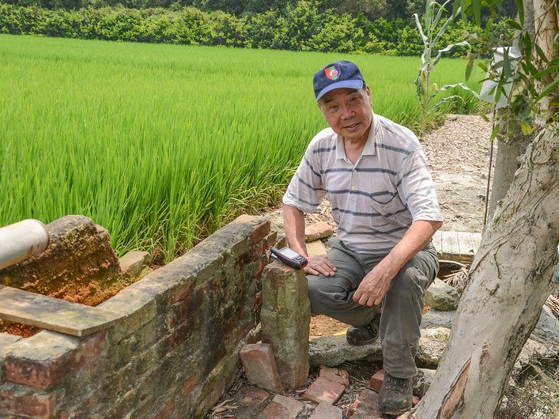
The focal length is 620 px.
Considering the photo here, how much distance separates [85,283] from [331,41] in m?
22.8

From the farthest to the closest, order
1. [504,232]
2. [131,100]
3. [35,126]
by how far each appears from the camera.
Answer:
[131,100] > [35,126] > [504,232]

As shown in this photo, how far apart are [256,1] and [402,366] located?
87.0 feet

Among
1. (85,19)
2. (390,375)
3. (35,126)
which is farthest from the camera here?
(85,19)

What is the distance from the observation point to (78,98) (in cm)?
531

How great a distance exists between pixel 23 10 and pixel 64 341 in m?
25.4

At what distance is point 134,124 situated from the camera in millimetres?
4001

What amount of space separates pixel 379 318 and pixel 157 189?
3.79 feet

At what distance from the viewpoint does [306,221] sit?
4.07 meters

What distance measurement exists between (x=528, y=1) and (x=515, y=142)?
2.10 ft

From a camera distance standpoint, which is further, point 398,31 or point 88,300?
point 398,31

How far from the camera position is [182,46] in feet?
67.0

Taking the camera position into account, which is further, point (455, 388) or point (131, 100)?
point (131, 100)

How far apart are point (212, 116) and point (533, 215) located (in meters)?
3.28

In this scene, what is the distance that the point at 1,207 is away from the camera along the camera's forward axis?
7.11 ft

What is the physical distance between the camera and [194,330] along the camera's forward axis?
2049mm

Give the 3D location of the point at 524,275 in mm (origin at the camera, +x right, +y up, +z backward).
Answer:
(699, -188, -1742)

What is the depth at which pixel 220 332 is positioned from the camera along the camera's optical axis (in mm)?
2249

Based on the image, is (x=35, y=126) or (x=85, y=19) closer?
(x=35, y=126)

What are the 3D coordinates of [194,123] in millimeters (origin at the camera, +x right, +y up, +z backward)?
(-577, 580, -4177)

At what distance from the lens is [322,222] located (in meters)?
3.85

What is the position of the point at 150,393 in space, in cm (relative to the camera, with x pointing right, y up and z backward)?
(-38, -55, -184)

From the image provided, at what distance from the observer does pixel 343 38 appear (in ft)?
78.1
